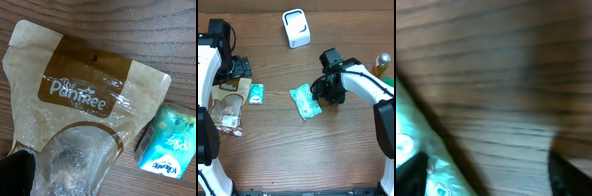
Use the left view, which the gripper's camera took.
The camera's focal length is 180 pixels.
Question: Is the brown snack bag at (78, 109) left or right of the robot hand?
Answer: Left

Question: Looking at the image, how far left or right of the fingertips is the small teal Kleenex pack at (173, 142)? Give it in millimetres.
Answer: 58 mm right

Question: The small teal Kleenex pack at (173, 142): still ahead of the fingertips after they advance 120 mm in the direction they face?
Answer: No

Question: Going 60 mm along the direction the fingers point: short of the brown snack bag at (78, 109) still?
Answer: Yes

